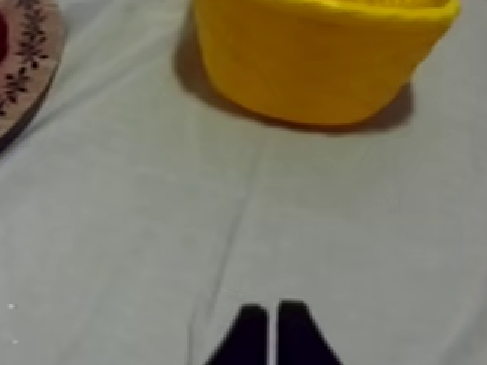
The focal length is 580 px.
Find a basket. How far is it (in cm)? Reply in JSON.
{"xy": [312, 34], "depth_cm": 32.1}
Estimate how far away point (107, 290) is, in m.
0.278
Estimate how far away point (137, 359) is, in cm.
25.8
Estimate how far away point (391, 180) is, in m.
0.377
